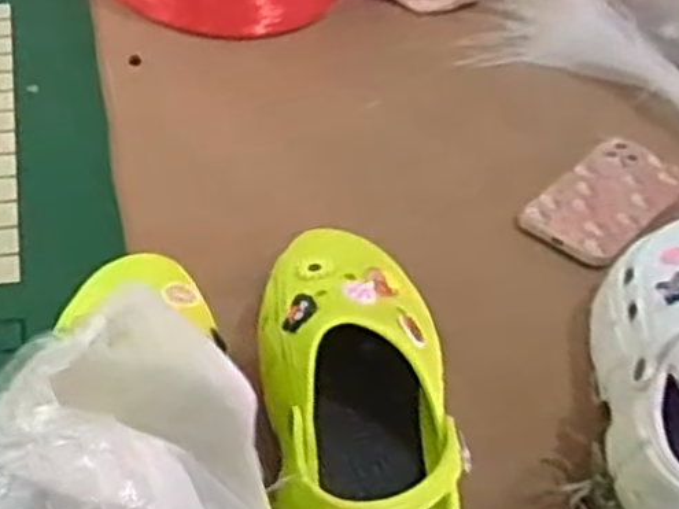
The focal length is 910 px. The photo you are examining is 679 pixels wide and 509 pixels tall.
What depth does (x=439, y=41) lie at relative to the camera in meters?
0.913

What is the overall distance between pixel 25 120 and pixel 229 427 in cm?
46.4

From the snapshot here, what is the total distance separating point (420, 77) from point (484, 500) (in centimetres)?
40.7

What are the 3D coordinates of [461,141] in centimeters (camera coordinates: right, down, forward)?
(10.0, -9.3, 81.2)

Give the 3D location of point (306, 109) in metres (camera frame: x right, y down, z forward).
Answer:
(-0.032, -0.129, 0.840)

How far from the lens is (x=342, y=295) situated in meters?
0.553

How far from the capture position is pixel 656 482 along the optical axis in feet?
1.777

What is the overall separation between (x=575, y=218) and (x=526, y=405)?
153 mm

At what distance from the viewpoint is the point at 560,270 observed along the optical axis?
2.445 ft

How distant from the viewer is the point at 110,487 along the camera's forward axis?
28.6 centimetres

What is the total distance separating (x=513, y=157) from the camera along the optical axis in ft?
2.632

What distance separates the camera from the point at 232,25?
3.075ft

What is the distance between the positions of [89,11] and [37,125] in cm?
17.6

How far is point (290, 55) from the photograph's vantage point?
849mm

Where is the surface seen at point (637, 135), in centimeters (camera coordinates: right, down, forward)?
(25.0, -9.9, 84.0)

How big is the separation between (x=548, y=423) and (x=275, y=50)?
41.1 cm

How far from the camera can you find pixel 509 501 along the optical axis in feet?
1.941

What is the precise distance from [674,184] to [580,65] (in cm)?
17.0
